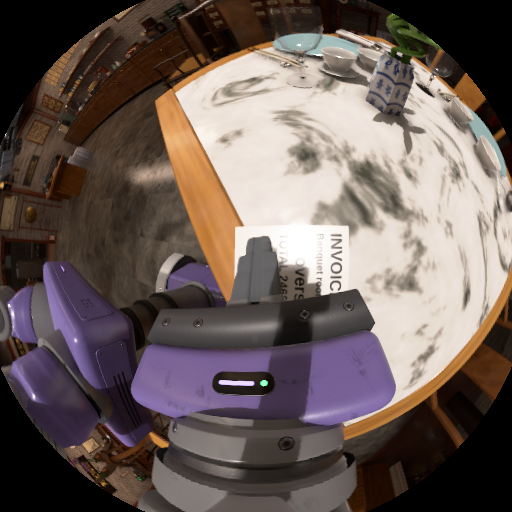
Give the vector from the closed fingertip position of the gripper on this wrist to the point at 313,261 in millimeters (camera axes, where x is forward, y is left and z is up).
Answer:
(34, -62, -12)

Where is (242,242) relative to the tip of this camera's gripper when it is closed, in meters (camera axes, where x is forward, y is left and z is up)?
(0.055, 0.021, 0.011)

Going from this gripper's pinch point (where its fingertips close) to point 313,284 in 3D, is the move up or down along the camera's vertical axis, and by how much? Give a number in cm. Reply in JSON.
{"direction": "down", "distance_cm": 3.9}

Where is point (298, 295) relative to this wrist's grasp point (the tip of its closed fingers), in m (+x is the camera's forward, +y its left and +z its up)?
(0.037, -0.046, -0.052)

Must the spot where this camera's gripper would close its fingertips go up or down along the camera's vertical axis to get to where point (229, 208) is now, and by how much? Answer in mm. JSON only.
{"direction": "up", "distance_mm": 57}

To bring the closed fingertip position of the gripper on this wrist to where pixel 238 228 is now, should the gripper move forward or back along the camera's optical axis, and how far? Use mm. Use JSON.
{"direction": "forward", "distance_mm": 57}

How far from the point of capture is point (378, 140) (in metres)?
0.161

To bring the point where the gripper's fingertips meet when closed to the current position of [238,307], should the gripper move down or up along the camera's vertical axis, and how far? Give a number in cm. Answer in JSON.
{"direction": "down", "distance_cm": 2.7}

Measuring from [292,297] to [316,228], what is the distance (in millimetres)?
86

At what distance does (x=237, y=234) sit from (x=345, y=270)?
0.457 ft

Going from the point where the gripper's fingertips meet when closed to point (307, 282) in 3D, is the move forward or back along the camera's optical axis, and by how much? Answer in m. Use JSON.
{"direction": "forward", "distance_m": 0.035}

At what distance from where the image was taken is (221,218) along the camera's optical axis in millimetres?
217

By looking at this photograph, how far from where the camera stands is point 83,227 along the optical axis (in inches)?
67.19

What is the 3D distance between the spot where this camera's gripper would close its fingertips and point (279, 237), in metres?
0.052

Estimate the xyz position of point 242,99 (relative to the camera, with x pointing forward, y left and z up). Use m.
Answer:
(0.216, 0.025, 0.291)

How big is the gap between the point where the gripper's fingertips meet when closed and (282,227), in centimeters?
5.8

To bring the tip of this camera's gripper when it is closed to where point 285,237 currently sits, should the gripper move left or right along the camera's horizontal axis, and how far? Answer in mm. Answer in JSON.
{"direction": "right", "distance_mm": 30}

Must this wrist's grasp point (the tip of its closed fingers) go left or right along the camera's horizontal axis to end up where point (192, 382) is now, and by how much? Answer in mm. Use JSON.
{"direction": "left", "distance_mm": 25}

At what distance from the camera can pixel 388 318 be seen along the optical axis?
16.0 cm

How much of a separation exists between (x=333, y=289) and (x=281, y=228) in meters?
0.096
